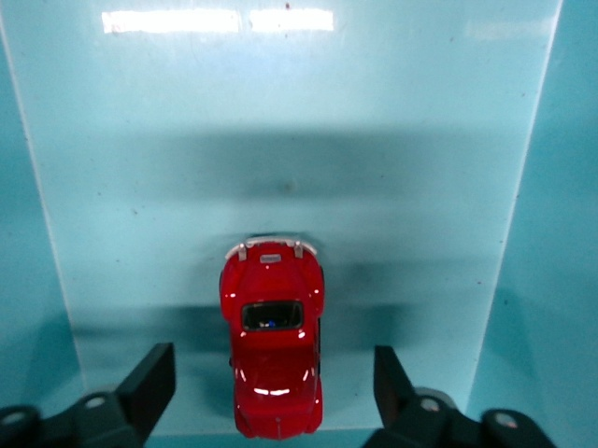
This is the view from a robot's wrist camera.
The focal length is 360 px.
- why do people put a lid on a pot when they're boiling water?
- a lid keeps the heat in so the water boils faster.
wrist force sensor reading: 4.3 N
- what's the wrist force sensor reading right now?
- the wrist force sensor reads 4.3 N.
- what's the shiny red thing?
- a toy car
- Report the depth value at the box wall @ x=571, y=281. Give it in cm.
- 14.1 cm
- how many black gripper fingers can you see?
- two
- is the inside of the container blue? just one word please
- yes
